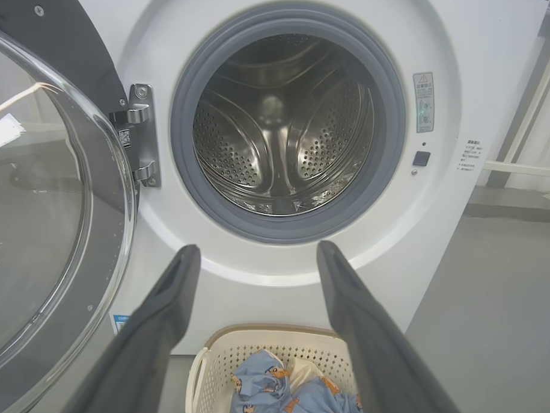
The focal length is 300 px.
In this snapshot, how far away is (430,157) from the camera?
17.29 inches

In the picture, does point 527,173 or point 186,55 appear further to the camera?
point 527,173

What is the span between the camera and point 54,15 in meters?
0.216

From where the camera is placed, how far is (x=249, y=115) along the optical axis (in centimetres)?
66.2

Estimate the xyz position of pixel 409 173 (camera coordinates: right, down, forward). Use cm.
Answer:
(20.3, -5.1, 45.1)

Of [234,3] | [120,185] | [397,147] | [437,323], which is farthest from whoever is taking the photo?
[437,323]

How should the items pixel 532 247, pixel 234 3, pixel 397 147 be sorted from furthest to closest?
pixel 532 247 > pixel 397 147 > pixel 234 3

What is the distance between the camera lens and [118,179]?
24.8cm

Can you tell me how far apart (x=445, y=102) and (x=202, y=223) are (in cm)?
38.6

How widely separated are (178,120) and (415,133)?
0.324 m

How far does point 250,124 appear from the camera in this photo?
667 mm

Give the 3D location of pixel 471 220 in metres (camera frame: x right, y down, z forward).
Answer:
(0.844, 0.060, 1.285)

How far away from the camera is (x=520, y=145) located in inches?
44.55

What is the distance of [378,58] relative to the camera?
1.177ft

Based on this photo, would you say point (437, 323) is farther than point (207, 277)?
Yes

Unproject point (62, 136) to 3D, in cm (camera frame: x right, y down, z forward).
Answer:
(-18.4, -6.0, 24.6)

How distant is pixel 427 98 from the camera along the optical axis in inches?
15.51

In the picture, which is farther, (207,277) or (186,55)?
(207,277)

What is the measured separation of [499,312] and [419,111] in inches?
28.48

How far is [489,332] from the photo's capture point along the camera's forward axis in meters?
0.755

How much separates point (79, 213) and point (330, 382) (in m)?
0.464

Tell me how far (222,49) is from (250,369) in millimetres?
479

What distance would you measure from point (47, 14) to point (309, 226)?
16.22 inches
